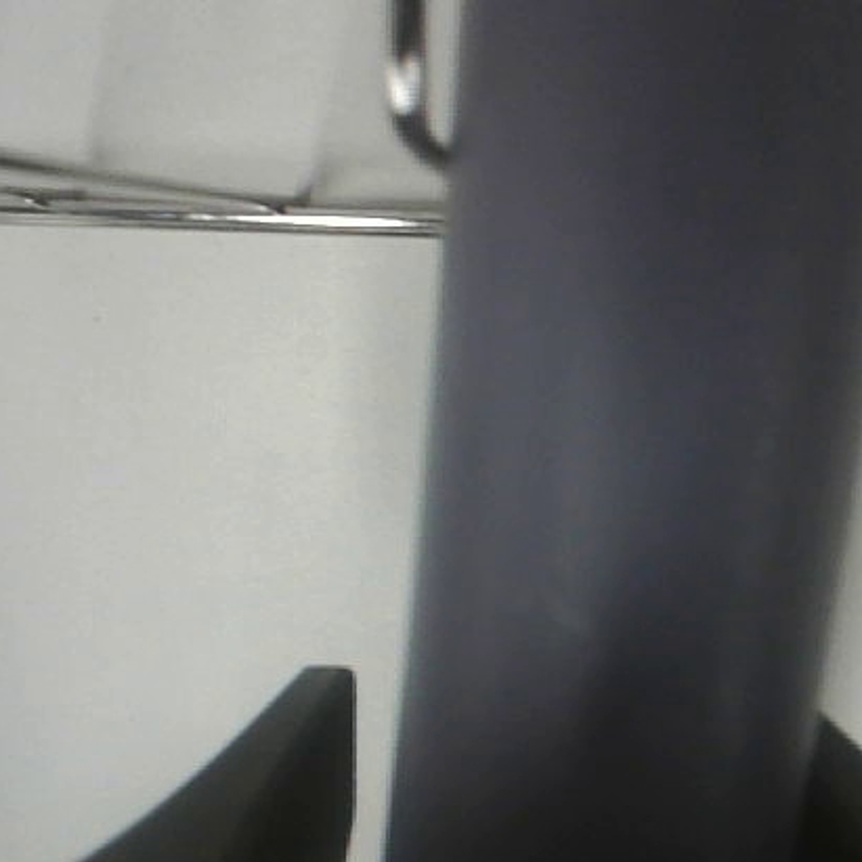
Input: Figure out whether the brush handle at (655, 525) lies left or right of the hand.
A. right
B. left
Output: A.
